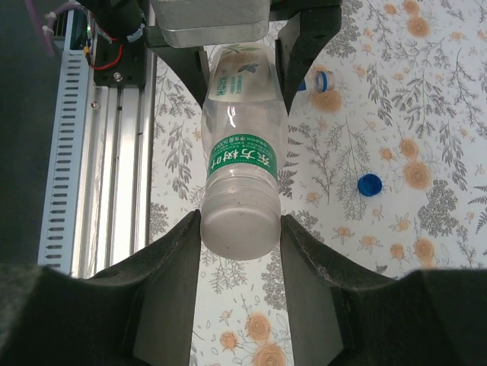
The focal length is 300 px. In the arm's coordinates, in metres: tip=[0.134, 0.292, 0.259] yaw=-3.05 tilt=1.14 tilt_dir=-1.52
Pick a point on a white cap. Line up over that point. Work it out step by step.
White cap: pixel (240, 210)
Spot straight below the gripper: (241, 220)
Offset right in the image ≈ -0.002 m
Offset up in the image ≈ 0.002 m
Image right, in the arm's axes = (cos(yaw), sin(yaw)) = (cos(-3.05), sin(-3.05)) = (-0.996, -0.091)
Image up, in the arm's axes = (-sin(yaw), cos(yaw)) = (0.091, -0.996)
Move = offset right * image right + offset up * image up = -0.002 * (-0.996, -0.091) + 0.002 * (0.091, -0.996) = (0.002, -0.002) m
New position = tip + move = (0.134, 0.292) + (0.002, -0.002) = (0.136, 0.290) m
Distance to move = sqrt(0.002^2 + (-0.002)^2) = 0.003 m
Already lined up (within 0.02 m)? 0.003 < 0.02, so yes
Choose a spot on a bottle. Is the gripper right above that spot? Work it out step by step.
Bottle: pixel (244, 122)
Spot straight below the gripper: (241, 220)
Offset right in the image ≈ 0.002 m
Offset up in the image ≈ 0.060 m
Image right, in the arm's axes = (cos(yaw), sin(yaw)) = (cos(-3.05), sin(-3.05)) = (-0.996, -0.091)
Image up, in the arm's axes = (-sin(yaw), cos(yaw)) = (0.091, -0.996)
Move = offset right * image right + offset up * image up = 0.002 * (-0.996, -0.091) + 0.060 * (0.091, -0.996) = (0.003, -0.060) m
New position = tip + move = (0.134, 0.292) + (0.003, -0.060) = (0.137, 0.232) m
Distance to move = sqrt(0.003^2 + (-0.060)^2) = 0.060 m
Lined up (within 0.02 m)? 0.060 >= 0.02, so no
